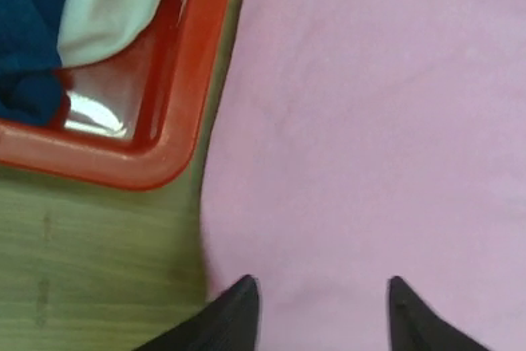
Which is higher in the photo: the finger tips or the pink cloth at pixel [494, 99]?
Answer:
The pink cloth at pixel [494, 99]
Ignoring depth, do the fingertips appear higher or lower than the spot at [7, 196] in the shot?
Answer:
Lower
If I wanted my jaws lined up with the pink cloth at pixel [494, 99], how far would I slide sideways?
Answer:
Right 0.103 m
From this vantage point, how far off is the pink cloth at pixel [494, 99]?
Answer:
0.331 m
